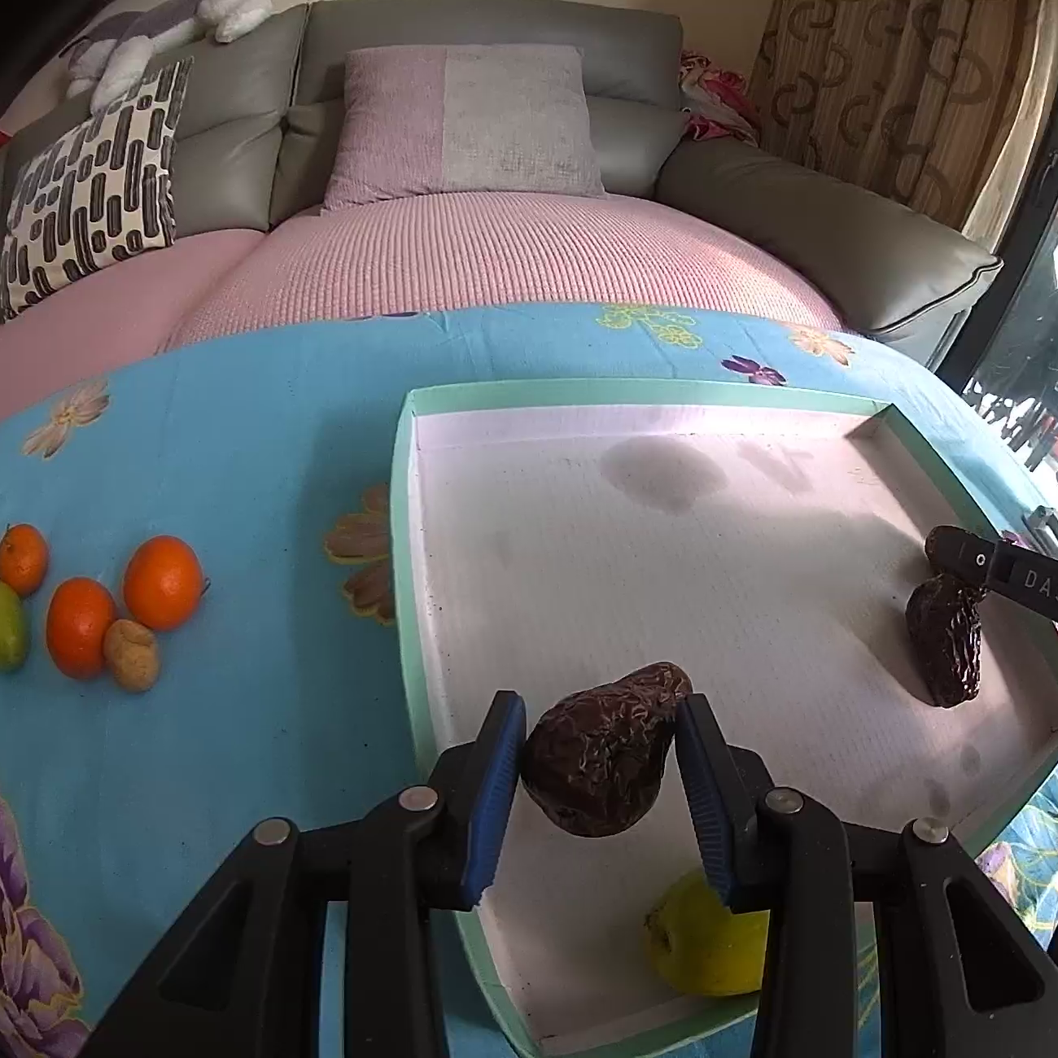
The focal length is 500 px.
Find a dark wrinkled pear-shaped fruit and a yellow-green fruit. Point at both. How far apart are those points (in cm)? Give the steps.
Dark wrinkled pear-shaped fruit: at (595, 774), depth ≈ 10.6 cm
Yellow-green fruit: at (705, 945), depth ≈ 8.8 cm
Gap across the image ≈ 4.6 cm
Depth gap = 10.6 - 8.8 = 1.8 cm
Distance = sqrt(gap across the image^2 + depth gap^2) = sqrt(4.6^2 + 1.8^2) = 4.9 cm
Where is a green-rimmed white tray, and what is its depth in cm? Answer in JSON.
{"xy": [404, 570], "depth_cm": 13.9}
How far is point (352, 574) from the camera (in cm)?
17.1
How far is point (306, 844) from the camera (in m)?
0.068
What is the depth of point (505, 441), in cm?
21.9
